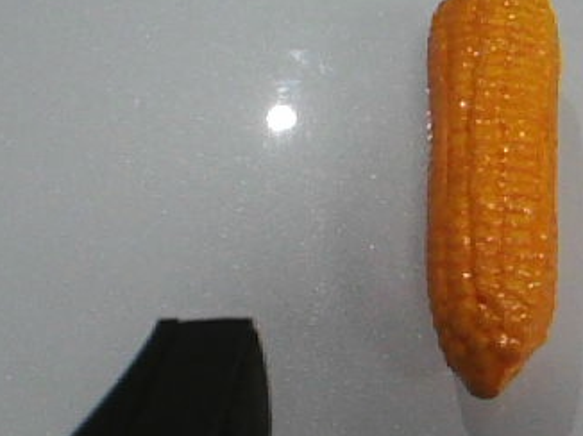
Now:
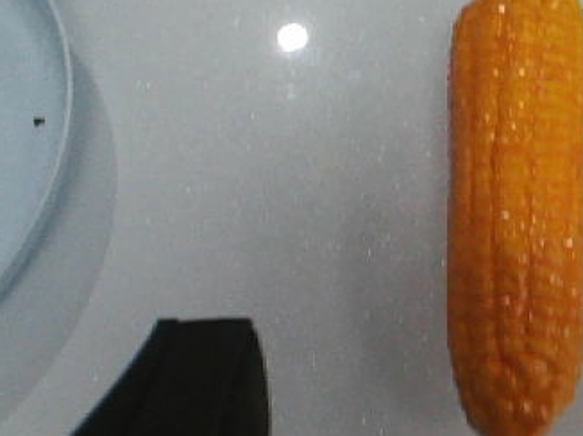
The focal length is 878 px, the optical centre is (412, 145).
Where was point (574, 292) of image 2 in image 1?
[544, 238]
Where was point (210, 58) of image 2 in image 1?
[205, 54]
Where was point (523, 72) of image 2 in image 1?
[494, 49]
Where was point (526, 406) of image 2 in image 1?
[501, 340]
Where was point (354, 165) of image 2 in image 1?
[340, 147]
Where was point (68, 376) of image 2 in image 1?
[66, 337]
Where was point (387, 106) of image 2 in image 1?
[370, 96]
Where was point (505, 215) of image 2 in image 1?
[479, 171]
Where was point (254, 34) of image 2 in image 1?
[247, 34]
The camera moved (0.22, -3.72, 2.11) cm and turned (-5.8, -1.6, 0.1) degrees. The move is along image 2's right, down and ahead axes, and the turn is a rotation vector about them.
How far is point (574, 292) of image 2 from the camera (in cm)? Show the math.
Same point in image 1: (544, 238)
Lens distortion: small
Without the rotation = (544, 238) rotated by (5.8, 1.6, -0.1) degrees = (568, 149)
Disparity in y = 149 - 292 = -143 px
Pixels from centre = 149 - 145 = 4 px
Depth = (focal length · move down - pixels from centre · move ahead) / disparity = (878 · (-3.72) - 4 · 2.11) / (-143) = (-3266.16 - 8.44) / (-143) = -3274.6 / (-143) = 22.9 cm
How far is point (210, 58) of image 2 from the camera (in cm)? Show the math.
Same point in image 1: (205, 54)
Lens distortion: small
Without the rotation = (205, 54) rotated by (5.8, 1.6, -0.1) degrees = (227, -36)
Disparity in y = -36 - 58 = -94 px
Pixels from centre = -36 - 145 = -181 px
Depth = (focal length · move down - pixels from centre · move ahead) / disparity = (878 · (-3.72) - (-181) · 2.11) / (-94) = (-3266.16 - (-381.91)) / (-94) = -2884.25 / (-94) = 30.7 cm
